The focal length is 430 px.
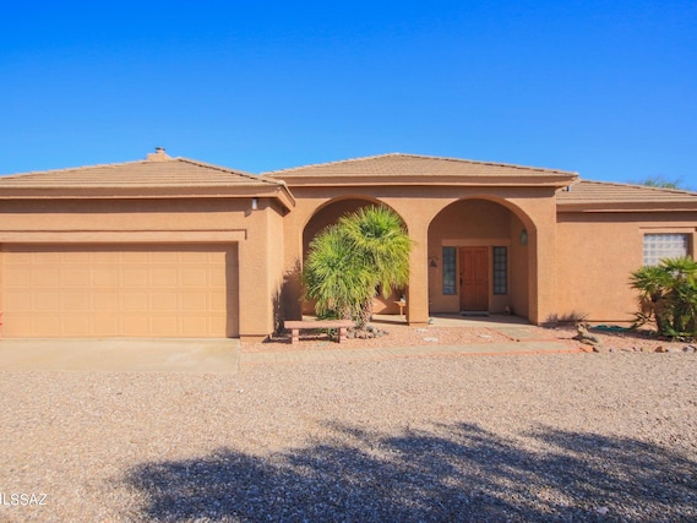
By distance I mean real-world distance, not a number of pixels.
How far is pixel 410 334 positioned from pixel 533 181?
5.50m

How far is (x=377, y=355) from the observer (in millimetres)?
8728

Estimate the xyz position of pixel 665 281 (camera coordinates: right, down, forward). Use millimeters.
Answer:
(7524, 464, 10476)

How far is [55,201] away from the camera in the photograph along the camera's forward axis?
9.72 meters

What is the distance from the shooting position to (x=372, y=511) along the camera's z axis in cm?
321

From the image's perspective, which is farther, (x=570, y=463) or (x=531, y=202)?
(x=531, y=202)

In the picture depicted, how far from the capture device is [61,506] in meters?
3.25

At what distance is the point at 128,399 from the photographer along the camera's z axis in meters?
5.80

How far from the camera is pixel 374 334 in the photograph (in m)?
10.6

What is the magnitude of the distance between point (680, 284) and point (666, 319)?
86 cm

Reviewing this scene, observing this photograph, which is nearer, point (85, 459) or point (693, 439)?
point (85, 459)

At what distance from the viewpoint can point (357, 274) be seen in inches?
398

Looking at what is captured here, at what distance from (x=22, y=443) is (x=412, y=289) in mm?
9253

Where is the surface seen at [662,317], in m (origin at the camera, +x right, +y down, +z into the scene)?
(7.49, 1.35, 10.55)

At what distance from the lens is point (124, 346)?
9148mm

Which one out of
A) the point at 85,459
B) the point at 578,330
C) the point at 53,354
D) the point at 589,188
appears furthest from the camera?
the point at 589,188

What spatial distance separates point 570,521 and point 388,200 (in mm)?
9526

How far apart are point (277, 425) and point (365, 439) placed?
1.07 m

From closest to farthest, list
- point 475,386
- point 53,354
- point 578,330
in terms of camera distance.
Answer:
point 475,386, point 53,354, point 578,330

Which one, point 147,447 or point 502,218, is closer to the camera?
point 147,447

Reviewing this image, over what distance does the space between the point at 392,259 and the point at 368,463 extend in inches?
267

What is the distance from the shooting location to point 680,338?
10208 mm

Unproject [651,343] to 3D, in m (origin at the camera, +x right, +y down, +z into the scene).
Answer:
(6.82, 1.85, 9.95)
